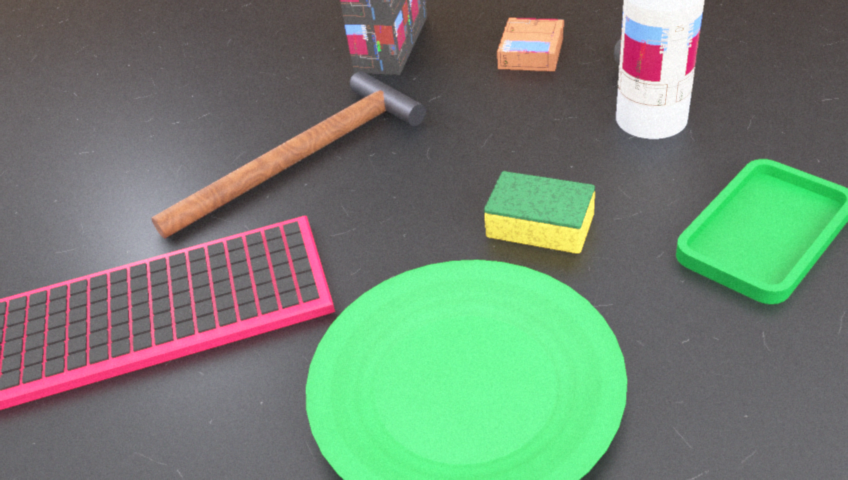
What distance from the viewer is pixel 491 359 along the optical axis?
0.682 metres

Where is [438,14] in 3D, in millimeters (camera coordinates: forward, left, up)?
(1132, -20, 312)

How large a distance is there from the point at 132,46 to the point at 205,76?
0.161 m

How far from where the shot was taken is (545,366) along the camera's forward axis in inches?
26.43

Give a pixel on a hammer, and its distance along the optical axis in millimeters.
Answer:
(293, 151), 899 millimeters

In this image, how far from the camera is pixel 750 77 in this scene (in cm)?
94.5

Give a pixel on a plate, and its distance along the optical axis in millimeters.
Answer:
(467, 378), 671 millimeters

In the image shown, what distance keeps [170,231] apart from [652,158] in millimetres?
504

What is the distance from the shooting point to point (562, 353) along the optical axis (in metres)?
0.675

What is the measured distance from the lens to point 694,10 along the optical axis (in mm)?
787

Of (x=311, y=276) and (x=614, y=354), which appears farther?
(x=311, y=276)

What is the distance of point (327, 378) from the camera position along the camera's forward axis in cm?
67.1

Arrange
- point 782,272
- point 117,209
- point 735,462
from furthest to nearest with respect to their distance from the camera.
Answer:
point 117,209, point 782,272, point 735,462

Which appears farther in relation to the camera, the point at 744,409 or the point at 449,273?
the point at 449,273

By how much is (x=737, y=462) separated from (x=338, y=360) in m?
0.319

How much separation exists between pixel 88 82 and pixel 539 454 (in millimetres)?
815

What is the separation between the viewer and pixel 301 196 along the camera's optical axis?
873mm

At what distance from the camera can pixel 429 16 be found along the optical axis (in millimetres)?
1131

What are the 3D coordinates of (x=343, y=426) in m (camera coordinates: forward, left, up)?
(0.638, 0.063, -0.145)
